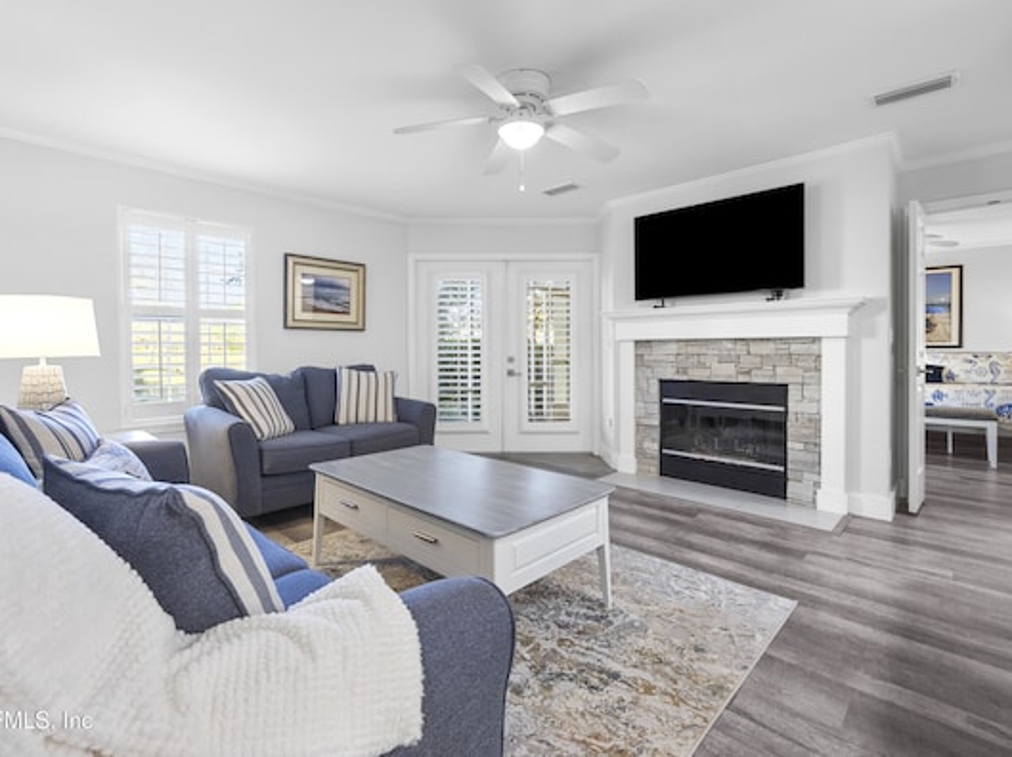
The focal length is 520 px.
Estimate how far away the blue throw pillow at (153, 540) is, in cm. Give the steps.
Endpoints: (49, 456), (218, 626)
True size ≈ 38.3 cm
Apparent size = √((218 - 49)² + (626 - 456)²) = 240 px
Distance = focal length · true size / apparent size = 520 · 38.3 / 240 = 83.0 cm
